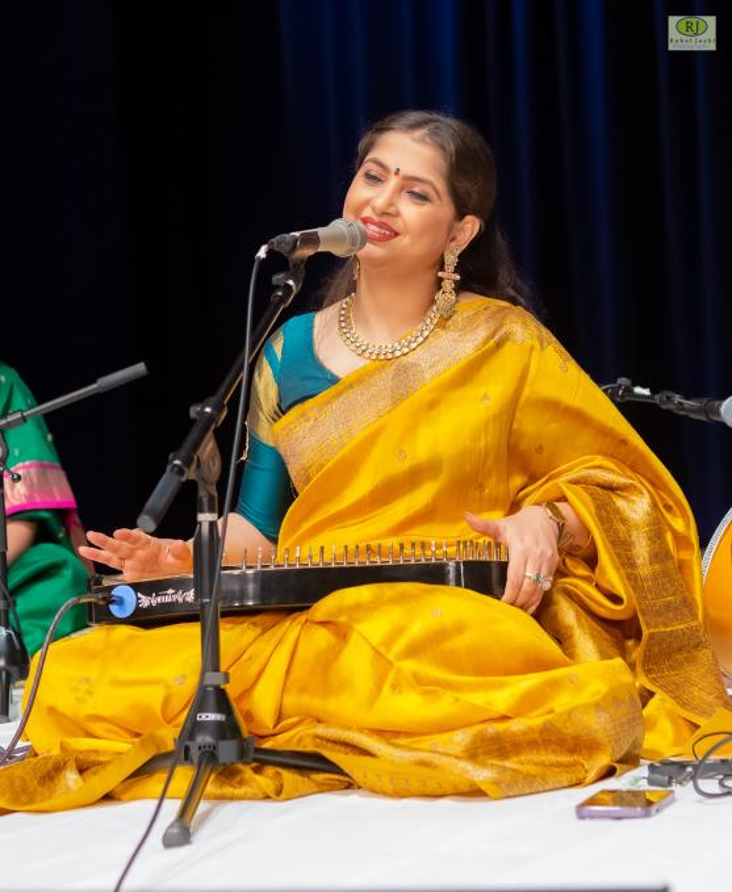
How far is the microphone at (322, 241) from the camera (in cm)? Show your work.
Opposite edges: (267, 243), (366, 237)
True span across the line of sight ≈ 14.9 cm
Apparent span = sqrt((366 - 267)^2 + (243 - 237)^2) = 99 px
Focal length ≈ 2810 px
Distance from the camera = focal length * true span / apparent span = 2810 * 14.9 / 99 = 422.9 cm
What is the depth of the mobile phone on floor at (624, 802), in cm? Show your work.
Opposite edges: (577, 804), (670, 803)
True span across the line of sight ≈ 12.6 cm
Apparent span = sqrt((670 - 577)^2 + (804 - 803)^2) = 93 px
Distance from the camera = focal length * true span / apparent span = 2810 * 12.6 / 93 = 380.7 cm
